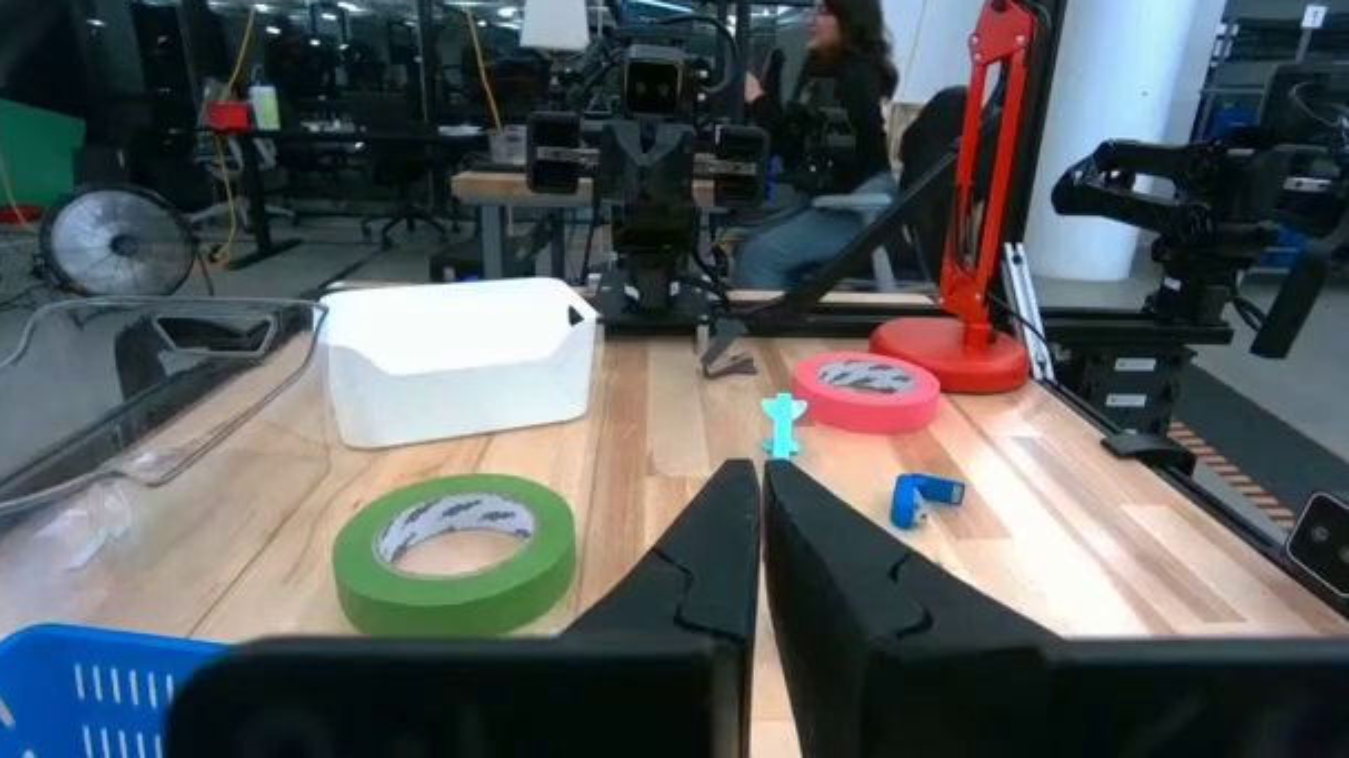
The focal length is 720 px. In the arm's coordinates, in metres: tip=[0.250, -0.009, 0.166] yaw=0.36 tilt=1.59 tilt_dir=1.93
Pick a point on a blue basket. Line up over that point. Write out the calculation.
Blue basket: pixel (76, 681)
Spot straight below the gripper: below the image
Offset right in the image ≈ -0.222 m
Offset up in the image ≈ 0.100 m
Image right, in the arm's axes = (cos(yaw), sin(yaw)) = (cos(0.36), sin(0.36)) = (0.936, 0.352)
Image up, in the arm's axes = (-sin(yaw), cos(yaw)) = (-0.352, 0.936)
Move = offset right · image right + offset up · image up = -0.222 · (0.936, 0.352) + 0.100 · (-0.352, 0.936) = (-0.243, 0.015) m
New position = tip + move = (0.250, -0.009) + (-0.243, 0.015) = (0.007, 0.006) m
Distance to move = √((-0.243)² + 0.015²) = 0.243 m
Lined up already (within 0.02 m)? 0.243 ≥ 0.02, so no
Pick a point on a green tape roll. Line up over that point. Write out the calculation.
Green tape roll: pixel (396, 603)
Spot straight below the gripper: below the image
Offset right in the image ≈ -0.140 m
Offset up in the image ≈ 0.169 m
Image right, in the arm's axes = (cos(yaw), sin(yaw)) = (cos(0.36), sin(0.36)) = (0.936, 0.352)
Image up, in the arm's axes = (-sin(yaw), cos(yaw)) = (-0.352, 0.936)
Move = offset right · image right + offset up · image up = -0.140 · (0.936, 0.352) + 0.169 · (-0.352, 0.936) = (-0.191, 0.109) m
New position = tip + move = (0.250, -0.009) + (-0.191, 0.109) = (0.059, 0.100) m
Distance to move = √((-0.191)² + 0.109²) = 0.220 m
Lined up already (within 0.02 m)? 0.220 ≥ 0.02, so no
